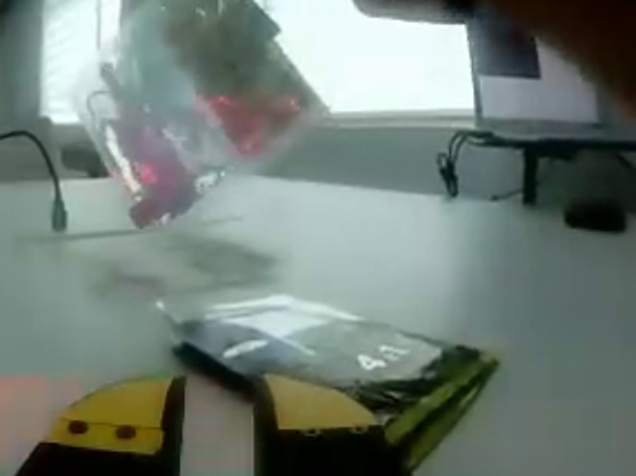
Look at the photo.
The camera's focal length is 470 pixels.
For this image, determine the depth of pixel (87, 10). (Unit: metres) Around 2.953 metres
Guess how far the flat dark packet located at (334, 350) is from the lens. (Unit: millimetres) Around 241 millimetres
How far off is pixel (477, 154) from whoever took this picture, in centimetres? Around 127.6 centimetres
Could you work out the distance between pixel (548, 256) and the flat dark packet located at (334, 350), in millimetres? Around 337 millimetres
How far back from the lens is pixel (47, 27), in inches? Around 138.8 inches
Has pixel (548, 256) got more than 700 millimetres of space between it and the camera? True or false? False
